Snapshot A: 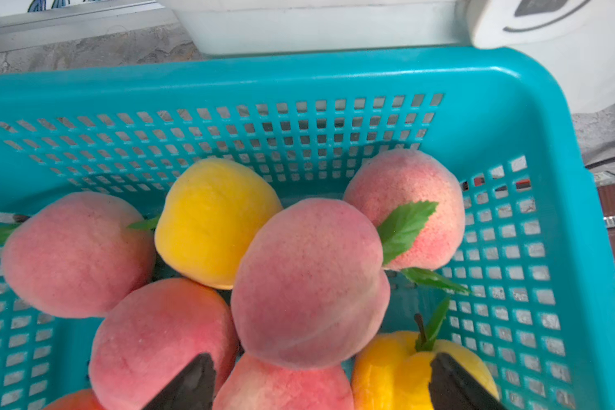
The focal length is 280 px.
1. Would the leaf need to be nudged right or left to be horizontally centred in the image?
Left
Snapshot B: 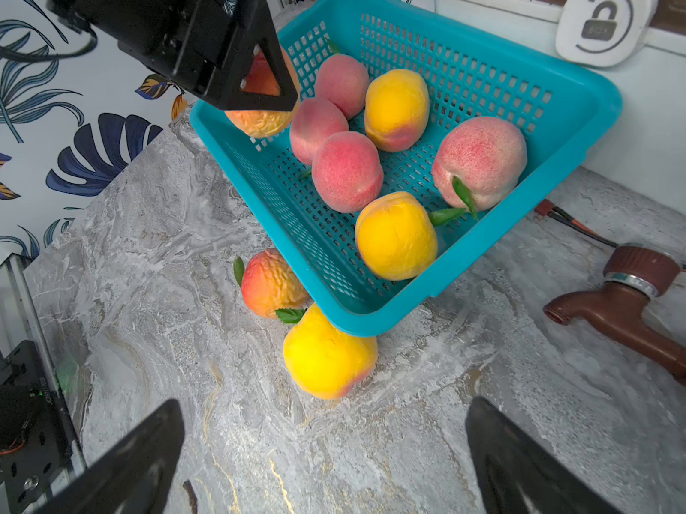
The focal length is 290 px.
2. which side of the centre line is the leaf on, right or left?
Right
